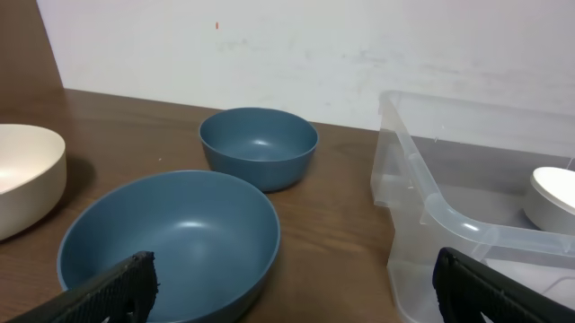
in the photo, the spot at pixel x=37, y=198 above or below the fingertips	Above
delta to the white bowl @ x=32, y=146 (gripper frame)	Left by 12.2in, down by 2.5in and forward by 9.8in
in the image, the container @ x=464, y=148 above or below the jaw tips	Above
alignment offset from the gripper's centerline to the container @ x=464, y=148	Right by 9.8in and down by 3.6in
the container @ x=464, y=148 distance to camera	16.3in
